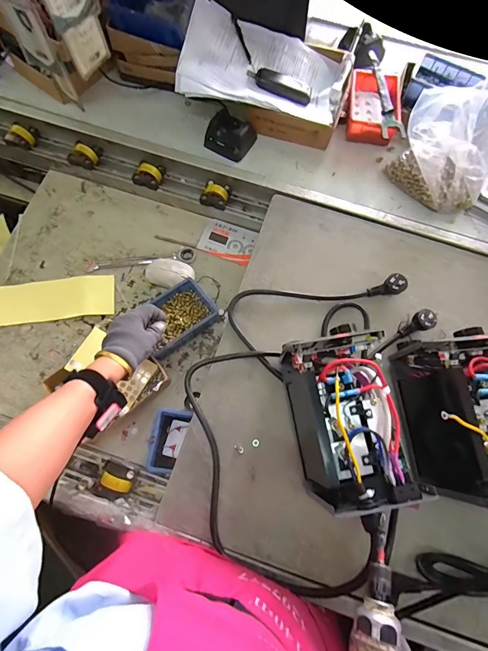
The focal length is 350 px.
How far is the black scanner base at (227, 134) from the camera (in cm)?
68.7
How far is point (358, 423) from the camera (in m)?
0.405
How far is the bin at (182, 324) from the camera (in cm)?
64.4
